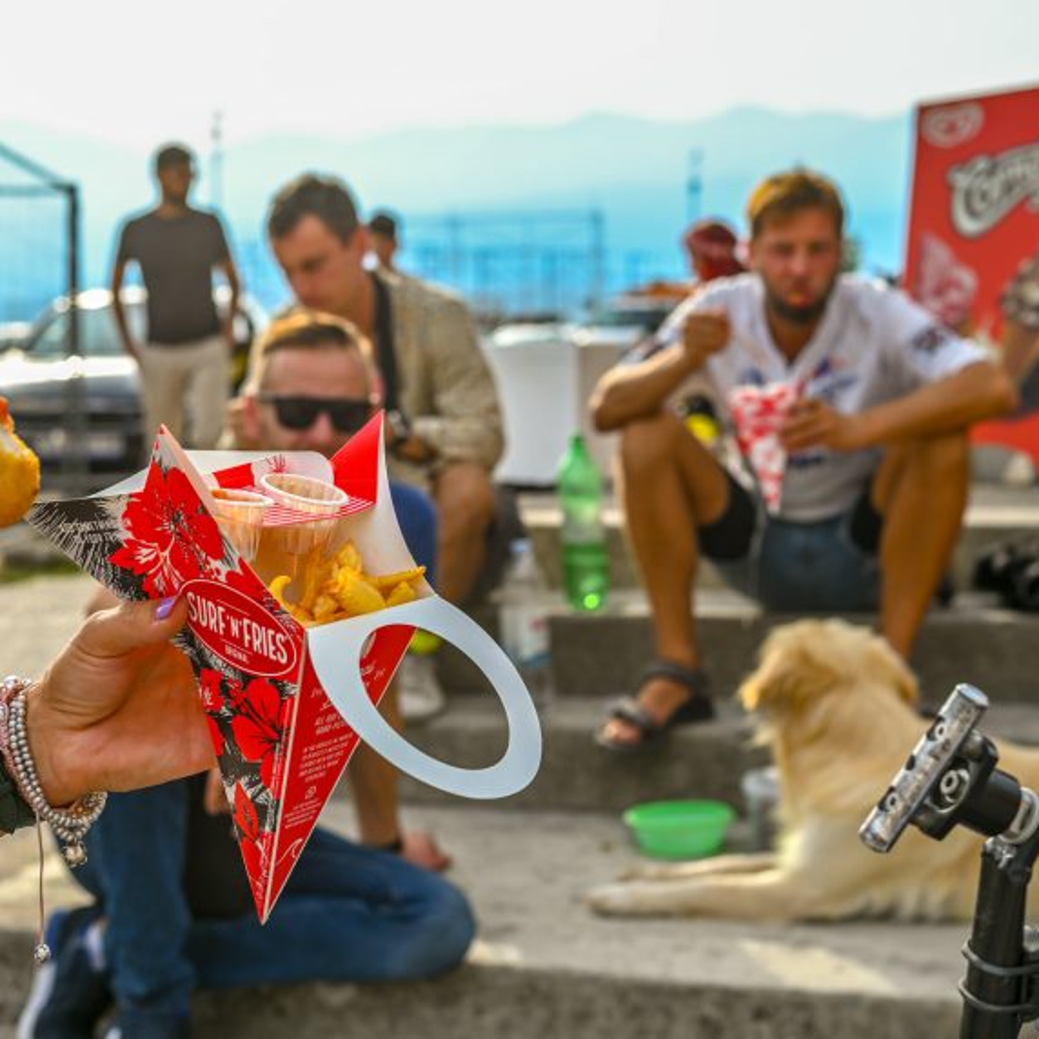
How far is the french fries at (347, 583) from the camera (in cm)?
122.9
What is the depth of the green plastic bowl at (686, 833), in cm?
424.6
